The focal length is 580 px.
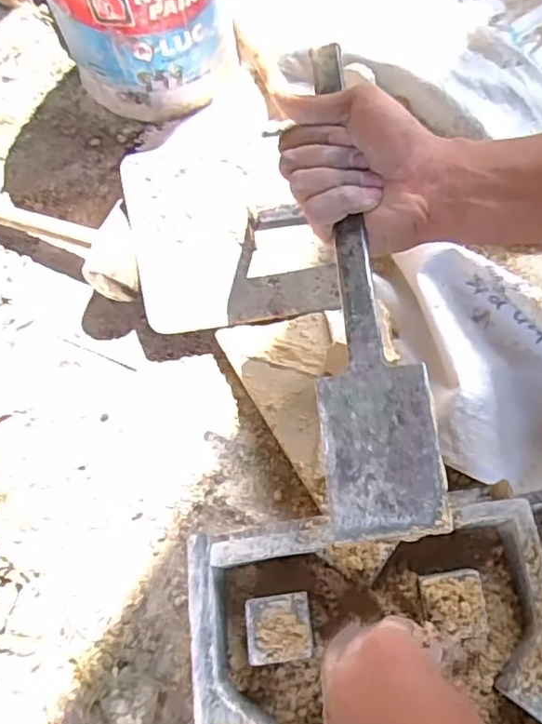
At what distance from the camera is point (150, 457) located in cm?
54.7

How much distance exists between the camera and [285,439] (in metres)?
0.518

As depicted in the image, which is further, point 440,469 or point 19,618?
point 19,618

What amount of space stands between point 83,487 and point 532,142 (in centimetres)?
45.4

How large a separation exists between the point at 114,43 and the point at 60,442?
0.378m

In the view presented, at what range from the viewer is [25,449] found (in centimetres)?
55.8

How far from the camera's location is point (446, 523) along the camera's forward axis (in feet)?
0.966

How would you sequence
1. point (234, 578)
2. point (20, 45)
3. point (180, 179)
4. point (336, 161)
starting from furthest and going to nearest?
point (20, 45) > point (180, 179) > point (234, 578) > point (336, 161)

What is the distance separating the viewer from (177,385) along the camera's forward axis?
0.571 m

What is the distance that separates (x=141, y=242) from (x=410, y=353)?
0.885ft

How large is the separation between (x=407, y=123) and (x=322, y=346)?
0.793ft

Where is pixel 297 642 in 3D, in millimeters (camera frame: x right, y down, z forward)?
(18, 172, 352)

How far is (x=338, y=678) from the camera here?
0.895 ft

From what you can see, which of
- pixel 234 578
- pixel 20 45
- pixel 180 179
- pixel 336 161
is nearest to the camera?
pixel 336 161

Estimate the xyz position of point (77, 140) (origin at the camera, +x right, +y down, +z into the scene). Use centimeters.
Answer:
(-20.4, -23.9, 68.4)

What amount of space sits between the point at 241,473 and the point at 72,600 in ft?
0.557

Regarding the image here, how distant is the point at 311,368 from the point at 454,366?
0.130 metres

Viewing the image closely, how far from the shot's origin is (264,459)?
0.535 m

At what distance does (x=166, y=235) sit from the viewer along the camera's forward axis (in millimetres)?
565

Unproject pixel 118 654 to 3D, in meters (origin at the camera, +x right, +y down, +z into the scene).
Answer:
(-0.119, 0.237, 0.486)

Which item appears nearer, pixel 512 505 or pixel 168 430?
pixel 512 505

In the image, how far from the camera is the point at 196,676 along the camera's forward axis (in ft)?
1.160

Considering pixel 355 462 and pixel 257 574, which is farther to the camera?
pixel 257 574
